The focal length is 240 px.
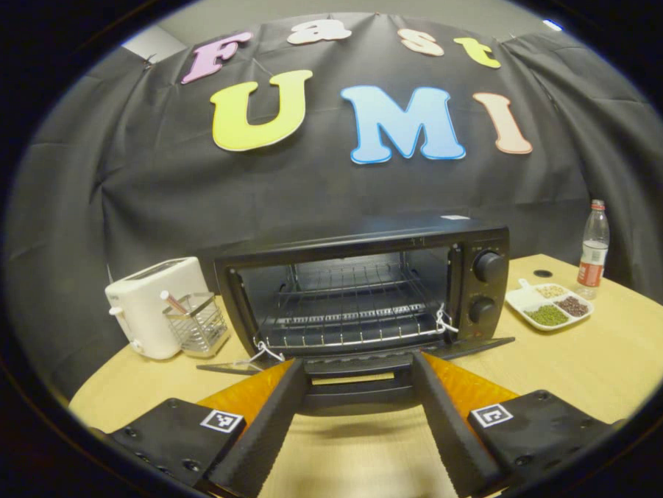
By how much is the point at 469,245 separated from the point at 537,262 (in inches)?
21.73

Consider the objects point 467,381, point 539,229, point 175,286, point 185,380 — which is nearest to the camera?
point 467,381

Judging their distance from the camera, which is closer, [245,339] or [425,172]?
[245,339]

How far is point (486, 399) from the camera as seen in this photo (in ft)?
0.222

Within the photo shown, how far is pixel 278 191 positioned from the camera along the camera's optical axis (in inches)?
25.02

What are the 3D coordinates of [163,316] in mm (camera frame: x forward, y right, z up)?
(352, -327, -143)

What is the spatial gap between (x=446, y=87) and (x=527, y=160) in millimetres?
418

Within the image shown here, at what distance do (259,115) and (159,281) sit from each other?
0.600 metres

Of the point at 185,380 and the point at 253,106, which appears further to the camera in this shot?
the point at 253,106

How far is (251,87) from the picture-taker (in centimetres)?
58.3

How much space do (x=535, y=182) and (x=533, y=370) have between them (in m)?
0.744

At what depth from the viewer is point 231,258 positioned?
0.840 ft

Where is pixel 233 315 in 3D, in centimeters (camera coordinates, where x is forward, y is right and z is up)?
(28.6, -13.3, -10.0)

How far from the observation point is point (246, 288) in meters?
0.293

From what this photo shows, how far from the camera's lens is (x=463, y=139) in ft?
1.939

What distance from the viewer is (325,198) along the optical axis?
644 millimetres

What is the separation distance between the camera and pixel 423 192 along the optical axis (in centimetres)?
62.7
